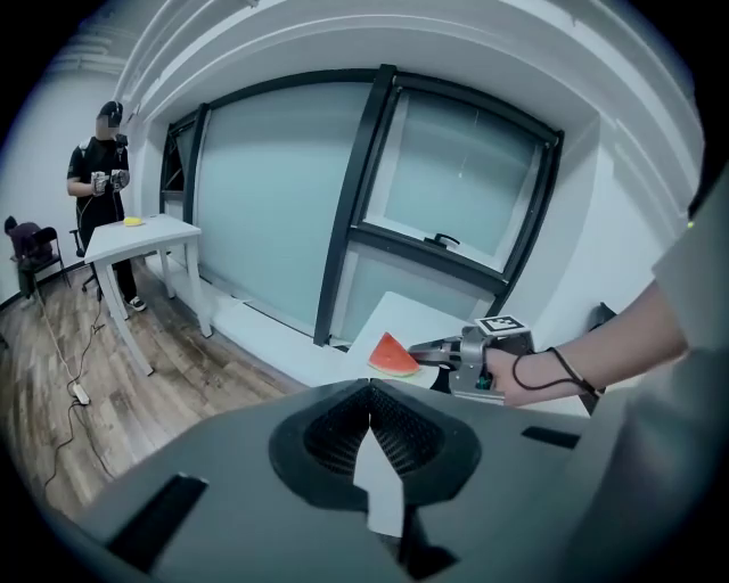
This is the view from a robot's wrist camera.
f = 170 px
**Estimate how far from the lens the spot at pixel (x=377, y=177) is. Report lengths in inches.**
about 29.5 in

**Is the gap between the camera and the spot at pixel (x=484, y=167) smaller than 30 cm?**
nope

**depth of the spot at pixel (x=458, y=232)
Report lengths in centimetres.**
about 75.3 cm

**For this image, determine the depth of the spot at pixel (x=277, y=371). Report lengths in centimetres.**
about 94.5 cm

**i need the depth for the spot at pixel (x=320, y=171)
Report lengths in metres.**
about 0.798 m

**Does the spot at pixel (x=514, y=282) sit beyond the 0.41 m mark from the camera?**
yep

